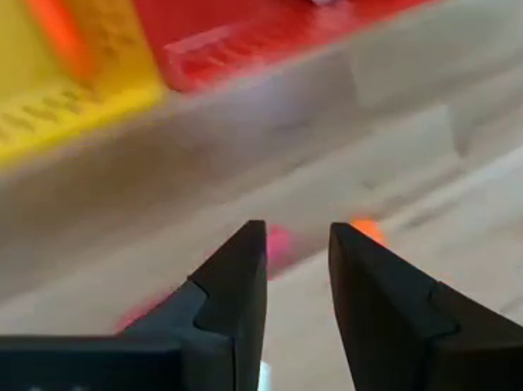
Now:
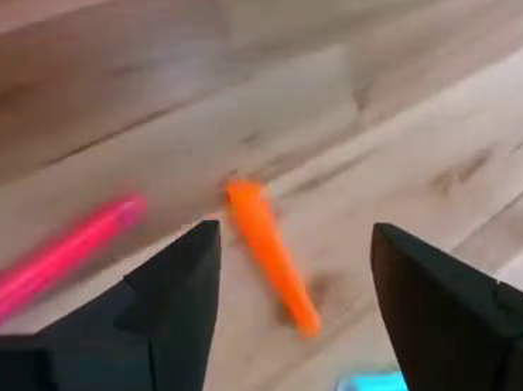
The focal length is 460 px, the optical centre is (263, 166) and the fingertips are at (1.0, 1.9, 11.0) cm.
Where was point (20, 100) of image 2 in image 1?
[200, 157]
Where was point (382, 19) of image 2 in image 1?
[482, 78]
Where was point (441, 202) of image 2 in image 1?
out of view
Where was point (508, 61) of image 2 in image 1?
out of view
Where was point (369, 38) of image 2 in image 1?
[472, 94]
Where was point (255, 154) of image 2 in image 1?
[375, 194]
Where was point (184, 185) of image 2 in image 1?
[319, 220]
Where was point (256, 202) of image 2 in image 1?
[374, 235]
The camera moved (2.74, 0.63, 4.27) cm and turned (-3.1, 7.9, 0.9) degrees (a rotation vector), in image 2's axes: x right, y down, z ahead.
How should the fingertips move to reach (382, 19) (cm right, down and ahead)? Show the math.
In image 1: (482, 78)
Lens distortion: small
With the camera's turn undone = (482, 78) rotated by (3.1, -7.9, -0.9) degrees = (409, 54)
Disparity in y = 54 − 19 = 35 px
Pixels from centre = 54 − 166 = -112 px
Depth = (focal length × move down − pixels from centre × move ahead) ÷ disparity = (460 × 0.63 − (-112) × 4.27) ÷ 35 = (289.8 − (-478.24)) ÷ 35 = 768.04 ÷ 35 = 21.9 cm
Right of the camera = (x − centre x) × depth ÷ focal length = (382 − 263) × 21.9 ÷ 460 = 5.7 cm
Down from the camera = (y − centre y) × depth ÷ focal length = (19 − 166) × 21.9 ÷ 460 = -7.0 cm
Offset = (right, down, depth) − fingertips = (5.7, -7.0, 21.9) − (1.0, 1.9, 11.0) = (4.7, -8.9, 10.9) cm
Between the fingers? no
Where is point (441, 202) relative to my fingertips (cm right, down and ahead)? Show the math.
In image 1: out of view, so can't triangulate
Estimated depth ≈ 26.1 cm
Right of the camera = (x − centre x) × depth ÷ focal length = (441 − 263) × 26.1 ÷ 460 = 10.1 cm
Down from the camera = (y − centre y) × depth ÷ focal length = (202 − 166) × 26.1 ÷ 460 = 2.0 cm
Offset = (right, down, depth) − fingertips = (10.1, 2.0, 26.1) − (1.0, 1.9, 11.0) = (9.1, 0.1, 15.1) cm
Between the fingers? no
